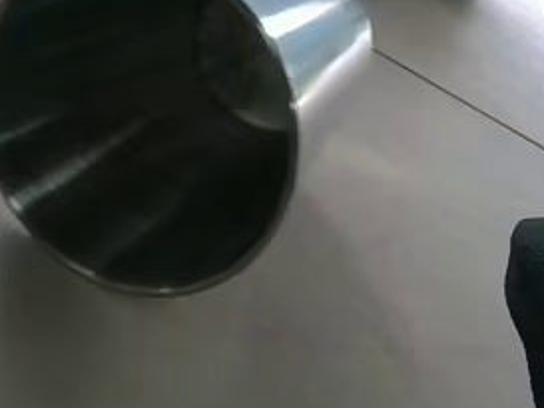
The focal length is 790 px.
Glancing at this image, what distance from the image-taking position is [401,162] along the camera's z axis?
0.26m

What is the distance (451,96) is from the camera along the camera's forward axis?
32.7 centimetres

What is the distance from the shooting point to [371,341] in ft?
0.59

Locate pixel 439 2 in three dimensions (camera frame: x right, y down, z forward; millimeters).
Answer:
(80, -98, 402)

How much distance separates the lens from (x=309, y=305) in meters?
0.18

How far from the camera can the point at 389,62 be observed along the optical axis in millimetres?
323

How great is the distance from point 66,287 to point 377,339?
7.4 cm

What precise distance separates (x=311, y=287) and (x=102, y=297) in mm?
55

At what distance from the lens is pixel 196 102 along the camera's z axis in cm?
19.0

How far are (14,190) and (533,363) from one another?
91 millimetres

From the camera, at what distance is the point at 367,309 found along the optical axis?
188 millimetres

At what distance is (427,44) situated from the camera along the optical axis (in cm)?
35.6

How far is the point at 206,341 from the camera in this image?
15.2cm

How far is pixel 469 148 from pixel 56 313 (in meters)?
0.20

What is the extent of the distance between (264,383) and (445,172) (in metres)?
0.14

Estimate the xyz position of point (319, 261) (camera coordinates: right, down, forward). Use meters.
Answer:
(0.011, 0.014, 0.192)

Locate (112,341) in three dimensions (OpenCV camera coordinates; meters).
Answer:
(-0.029, 0.025, 0.140)

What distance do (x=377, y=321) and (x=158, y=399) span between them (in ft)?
0.22
